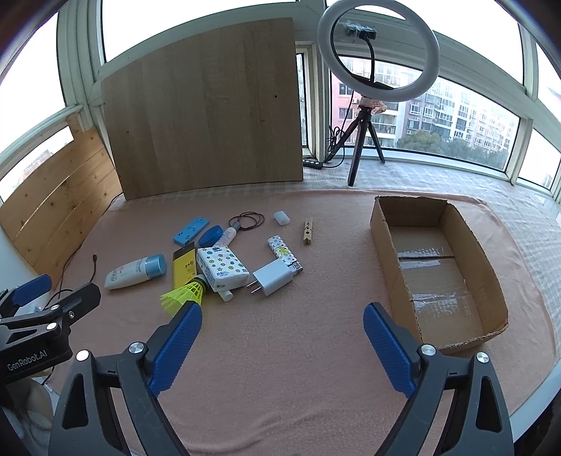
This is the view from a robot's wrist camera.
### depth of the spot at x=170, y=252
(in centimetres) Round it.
Approx. 35 centimetres.

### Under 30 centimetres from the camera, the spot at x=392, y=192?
No.

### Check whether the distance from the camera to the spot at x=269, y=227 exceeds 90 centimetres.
No.

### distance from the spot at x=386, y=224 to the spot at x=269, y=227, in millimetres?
Approx. 192 millimetres.

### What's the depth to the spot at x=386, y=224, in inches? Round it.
Approx. 11 inches.

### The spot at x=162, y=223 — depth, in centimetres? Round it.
Approx. 41 centimetres.

